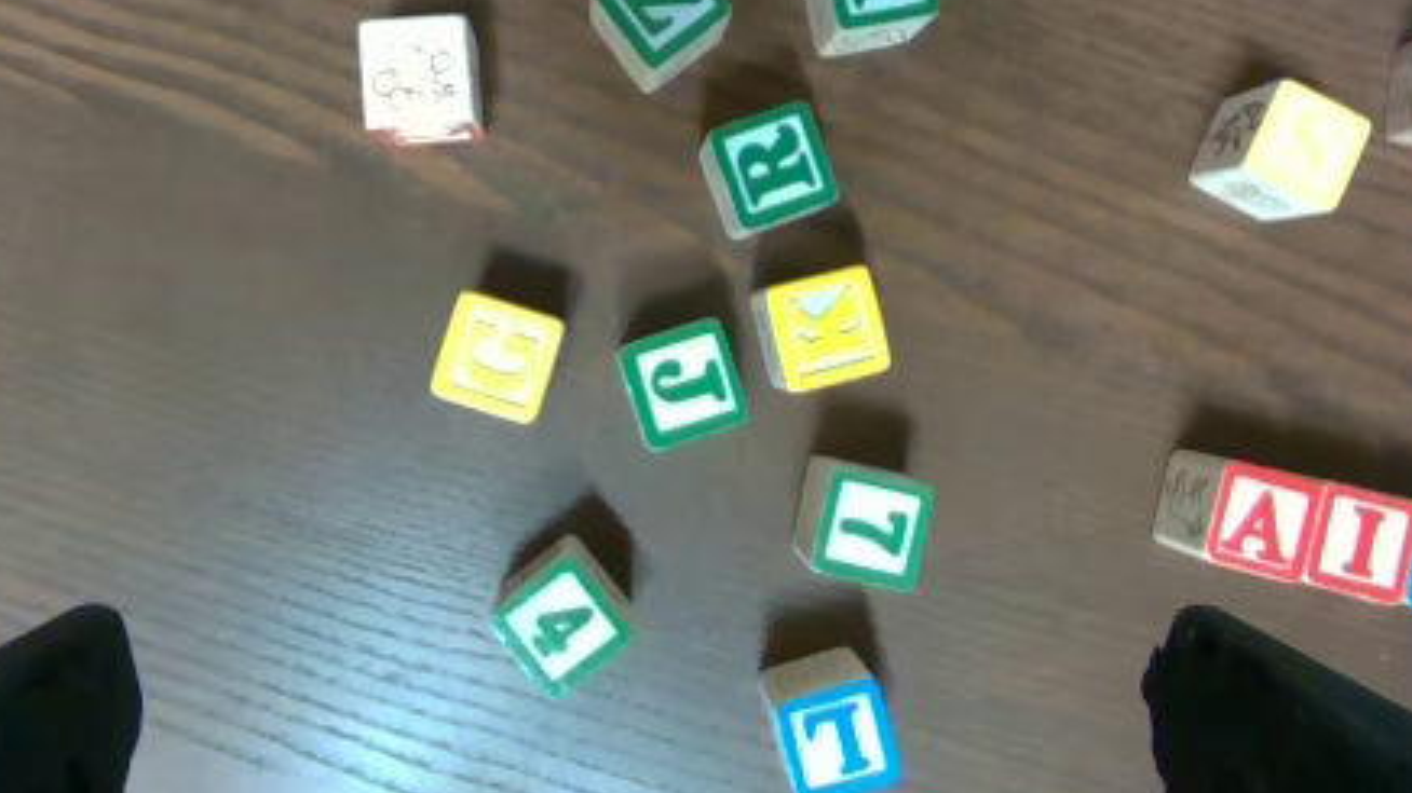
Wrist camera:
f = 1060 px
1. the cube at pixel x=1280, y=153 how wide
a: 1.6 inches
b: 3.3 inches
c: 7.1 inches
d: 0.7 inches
a
